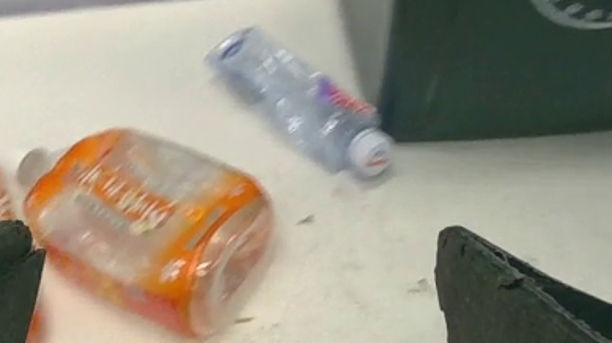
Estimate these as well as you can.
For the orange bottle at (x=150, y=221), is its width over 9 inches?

no

